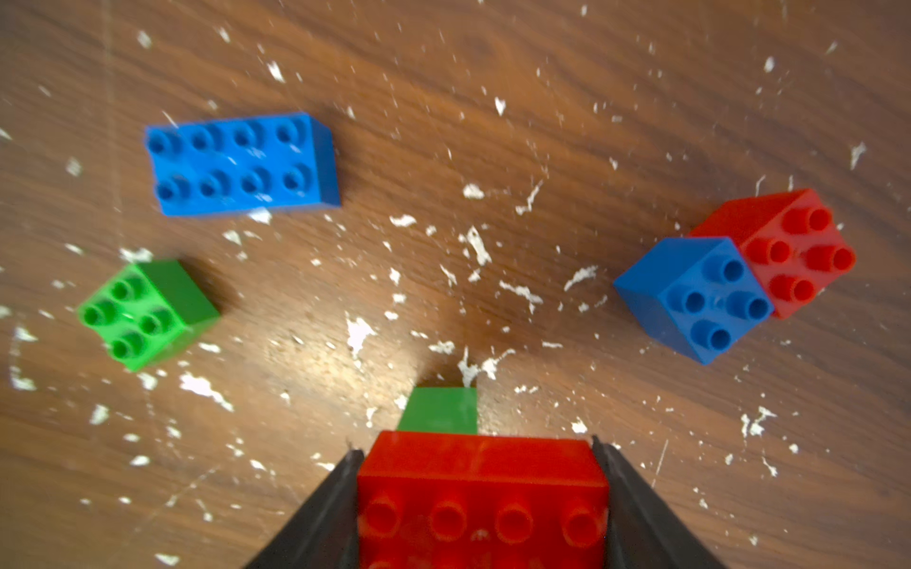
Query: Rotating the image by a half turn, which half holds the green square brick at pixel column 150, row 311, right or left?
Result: right
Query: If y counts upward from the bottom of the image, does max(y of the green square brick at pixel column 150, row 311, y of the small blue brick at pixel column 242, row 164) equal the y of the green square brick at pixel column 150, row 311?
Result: no
